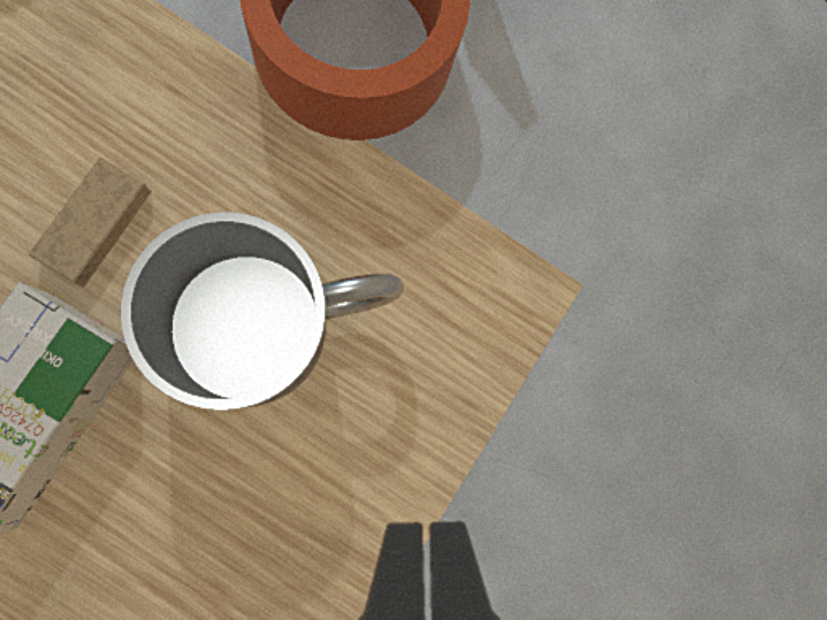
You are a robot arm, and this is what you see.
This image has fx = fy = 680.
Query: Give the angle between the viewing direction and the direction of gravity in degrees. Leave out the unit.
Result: 10
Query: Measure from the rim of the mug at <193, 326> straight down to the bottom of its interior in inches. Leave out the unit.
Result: 2.4
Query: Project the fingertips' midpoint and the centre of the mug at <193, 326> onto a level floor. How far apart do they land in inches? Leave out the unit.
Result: 3.3
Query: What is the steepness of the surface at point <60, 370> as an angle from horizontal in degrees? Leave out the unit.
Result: 0
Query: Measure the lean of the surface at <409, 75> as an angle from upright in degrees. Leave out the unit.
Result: 89
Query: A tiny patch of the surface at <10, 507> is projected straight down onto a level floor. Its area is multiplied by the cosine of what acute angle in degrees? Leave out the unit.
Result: 89
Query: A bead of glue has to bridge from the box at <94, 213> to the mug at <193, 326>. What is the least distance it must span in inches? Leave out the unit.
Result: 1.4
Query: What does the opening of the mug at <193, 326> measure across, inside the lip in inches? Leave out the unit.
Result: 2.7
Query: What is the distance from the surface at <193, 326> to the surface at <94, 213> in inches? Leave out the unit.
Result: 2.6
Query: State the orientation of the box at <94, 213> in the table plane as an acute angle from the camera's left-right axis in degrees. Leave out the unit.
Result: 59
